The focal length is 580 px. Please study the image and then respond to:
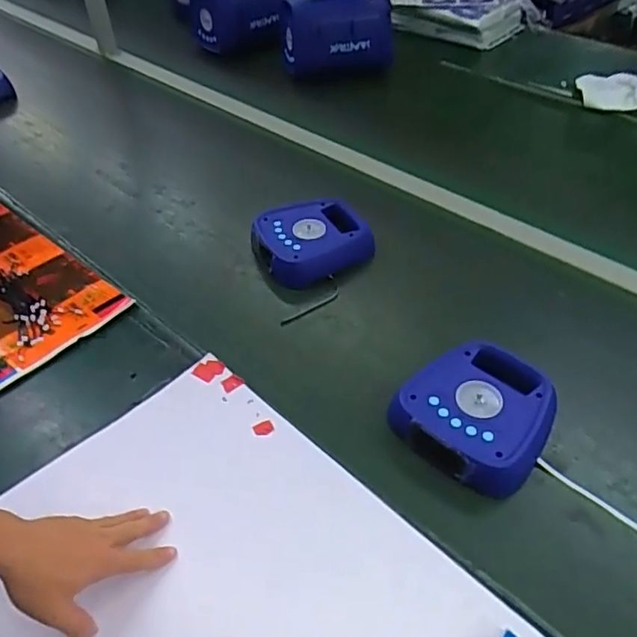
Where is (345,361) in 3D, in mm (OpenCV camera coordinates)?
(35, 56, 754)

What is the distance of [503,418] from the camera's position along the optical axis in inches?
24.83

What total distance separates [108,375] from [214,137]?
62.9 cm

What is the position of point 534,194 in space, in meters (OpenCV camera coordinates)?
(0.475, -0.274, 1.274)

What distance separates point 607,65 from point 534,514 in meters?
1.15

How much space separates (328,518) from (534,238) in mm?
534

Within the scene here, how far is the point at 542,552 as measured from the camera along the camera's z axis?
571 mm

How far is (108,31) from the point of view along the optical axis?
49.09 inches

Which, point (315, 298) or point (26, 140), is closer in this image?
point (315, 298)

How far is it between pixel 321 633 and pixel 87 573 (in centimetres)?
21.1

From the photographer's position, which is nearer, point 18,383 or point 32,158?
point 18,383

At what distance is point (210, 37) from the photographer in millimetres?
1223

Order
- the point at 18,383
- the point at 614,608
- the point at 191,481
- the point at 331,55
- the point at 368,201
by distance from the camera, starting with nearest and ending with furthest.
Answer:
the point at 614,608, the point at 191,481, the point at 18,383, the point at 368,201, the point at 331,55

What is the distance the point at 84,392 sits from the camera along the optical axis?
2.297 feet

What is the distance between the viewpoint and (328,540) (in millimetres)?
572

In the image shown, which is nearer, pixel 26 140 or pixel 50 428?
pixel 50 428

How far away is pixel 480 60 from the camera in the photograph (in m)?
1.31

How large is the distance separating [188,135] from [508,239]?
69.7 centimetres

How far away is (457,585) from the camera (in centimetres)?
52.9

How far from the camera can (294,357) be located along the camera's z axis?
0.77 metres

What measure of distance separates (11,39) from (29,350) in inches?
39.11

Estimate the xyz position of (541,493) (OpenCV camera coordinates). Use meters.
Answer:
(0.231, 0.182, 0.599)

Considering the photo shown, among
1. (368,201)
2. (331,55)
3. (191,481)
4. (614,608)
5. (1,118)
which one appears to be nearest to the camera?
(614,608)
